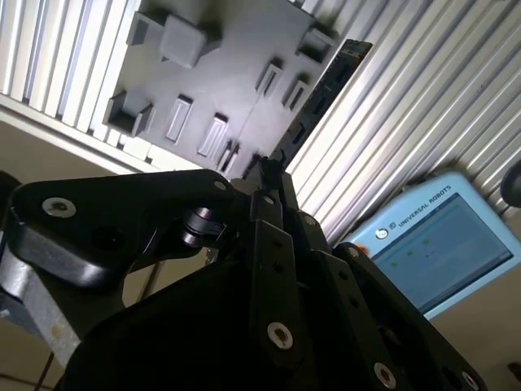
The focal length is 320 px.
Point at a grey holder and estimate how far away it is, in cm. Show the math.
Pixel: (129, 124)
Opposite edges: (108, 104), (147, 123)
Span in pixels = sqrt((147 - 108)^2 + (123 - 104)^2) = 43 px
Actual span ≈ 4.8 cm
Depth = focal length * actual span / span in pixels = 320 * 4.8 / 43 = 35.7 cm
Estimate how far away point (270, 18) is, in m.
0.344
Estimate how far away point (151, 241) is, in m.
0.093
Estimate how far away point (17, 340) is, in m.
1.834
